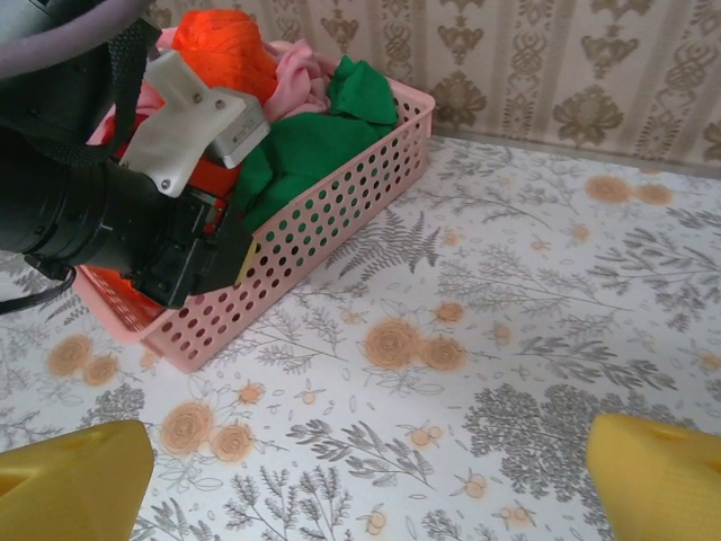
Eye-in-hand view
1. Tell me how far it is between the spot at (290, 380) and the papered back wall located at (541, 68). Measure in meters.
Close to 0.390 metres.
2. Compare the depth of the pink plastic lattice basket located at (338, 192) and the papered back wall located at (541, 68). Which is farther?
The papered back wall is more distant.
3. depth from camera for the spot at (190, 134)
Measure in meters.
Somewhere near 0.243 metres.
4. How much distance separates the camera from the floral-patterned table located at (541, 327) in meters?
Approximately 0.350 metres.
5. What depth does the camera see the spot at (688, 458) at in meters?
Around 0.070 metres.
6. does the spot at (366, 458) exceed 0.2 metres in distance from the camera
yes
